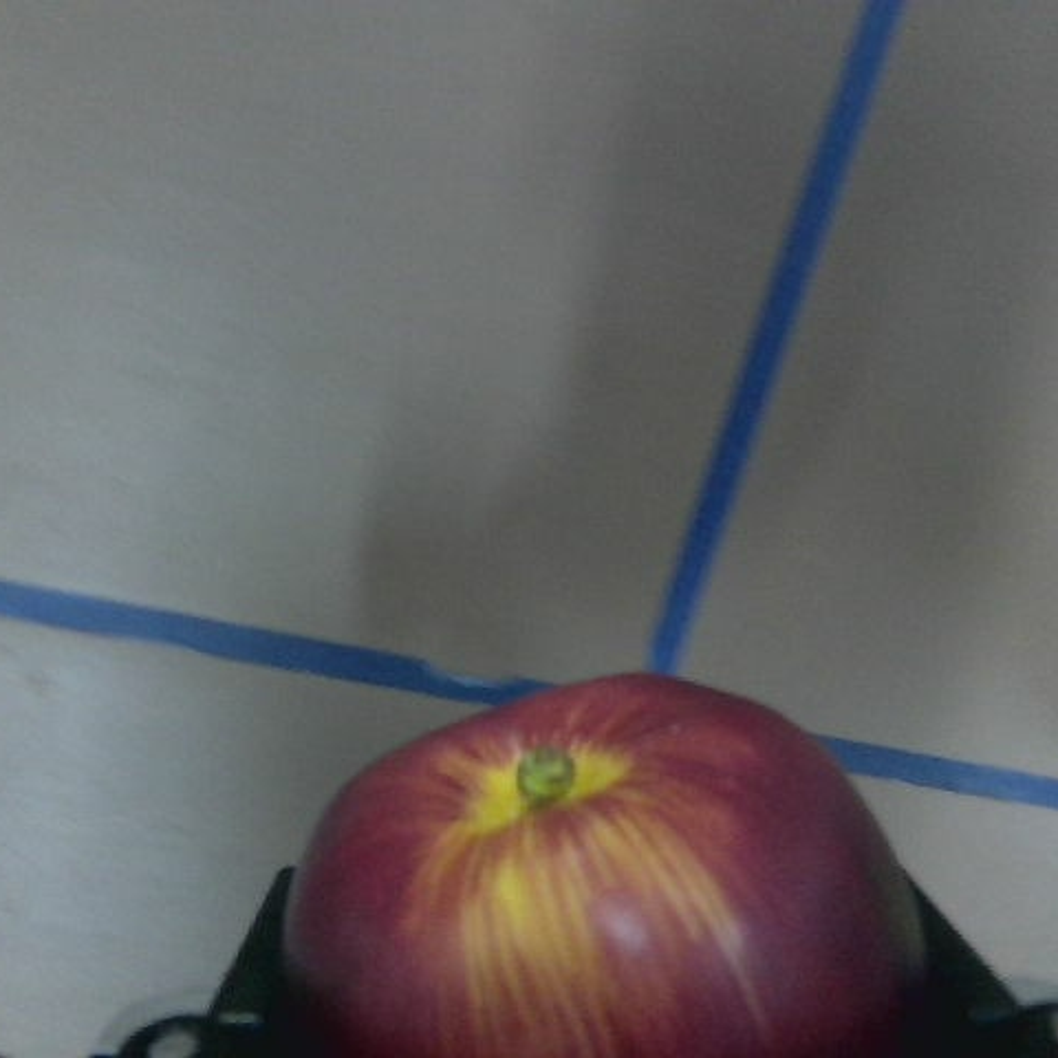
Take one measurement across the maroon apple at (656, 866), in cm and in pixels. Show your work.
True span ≈ 8.5 cm
Edges: (300, 866), (898, 866)
Apparent span = 898 - 300 = 598 px
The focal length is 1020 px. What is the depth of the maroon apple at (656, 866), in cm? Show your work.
Distance from the camera = focal length × true span / apparent span = 1020 × 8.5 / 598 = 14.5 cm
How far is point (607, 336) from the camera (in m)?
0.263
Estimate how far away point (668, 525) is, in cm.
27.6
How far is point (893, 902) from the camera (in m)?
0.132
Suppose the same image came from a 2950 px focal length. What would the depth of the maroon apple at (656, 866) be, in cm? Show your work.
Distance from the camera = focal length × true span / apparent span = 2950 × 8.5 / 598 = 41.9 cm
